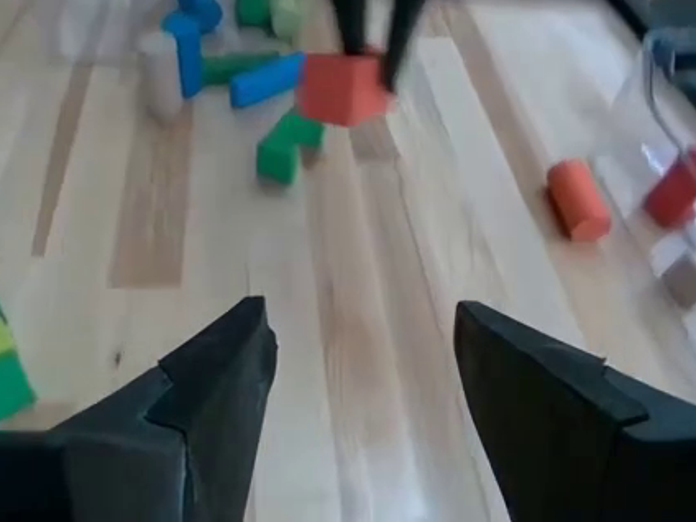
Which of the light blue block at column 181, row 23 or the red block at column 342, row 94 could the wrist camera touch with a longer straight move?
The light blue block

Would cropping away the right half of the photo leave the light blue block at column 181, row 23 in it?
Yes

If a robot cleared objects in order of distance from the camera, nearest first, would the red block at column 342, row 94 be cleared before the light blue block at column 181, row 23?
Yes

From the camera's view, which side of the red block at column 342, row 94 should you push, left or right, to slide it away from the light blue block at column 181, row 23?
Left

